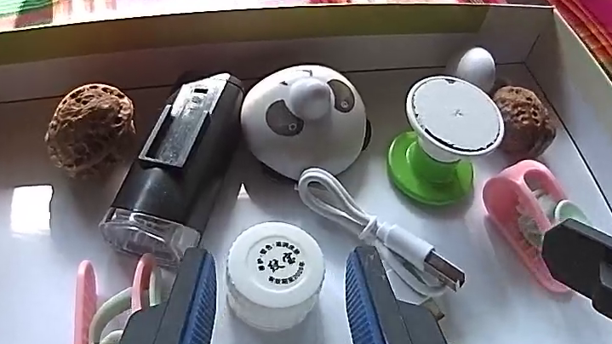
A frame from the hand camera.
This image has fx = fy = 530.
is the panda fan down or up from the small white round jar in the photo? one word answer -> up
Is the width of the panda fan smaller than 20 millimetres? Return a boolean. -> false
